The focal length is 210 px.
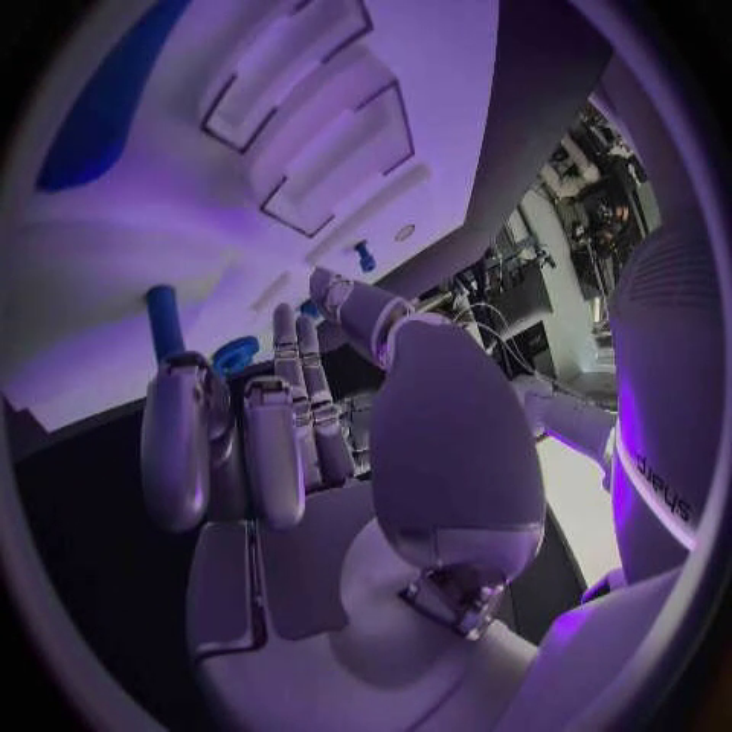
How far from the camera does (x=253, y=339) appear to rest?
0.237 meters

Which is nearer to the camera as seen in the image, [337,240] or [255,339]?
[337,240]

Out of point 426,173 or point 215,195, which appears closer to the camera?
point 215,195

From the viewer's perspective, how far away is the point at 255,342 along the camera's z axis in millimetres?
239

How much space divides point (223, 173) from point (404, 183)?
0.383 feet

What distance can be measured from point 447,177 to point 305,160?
0.133m

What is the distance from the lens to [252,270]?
0.129m

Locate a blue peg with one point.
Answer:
[163, 321]

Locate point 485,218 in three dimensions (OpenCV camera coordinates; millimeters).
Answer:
(203, -190, 264)

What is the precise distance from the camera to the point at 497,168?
0.473ft

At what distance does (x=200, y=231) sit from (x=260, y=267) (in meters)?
0.057

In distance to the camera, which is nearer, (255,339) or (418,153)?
(418,153)

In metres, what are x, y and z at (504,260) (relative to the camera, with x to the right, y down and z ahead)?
(1.019, -0.595, 1.172)

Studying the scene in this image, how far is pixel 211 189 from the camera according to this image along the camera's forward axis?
0.204ft

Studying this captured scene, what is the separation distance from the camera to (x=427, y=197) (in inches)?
5.94

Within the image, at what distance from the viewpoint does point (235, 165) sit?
6.0 centimetres

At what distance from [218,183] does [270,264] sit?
0.073m

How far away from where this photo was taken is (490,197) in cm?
20.1
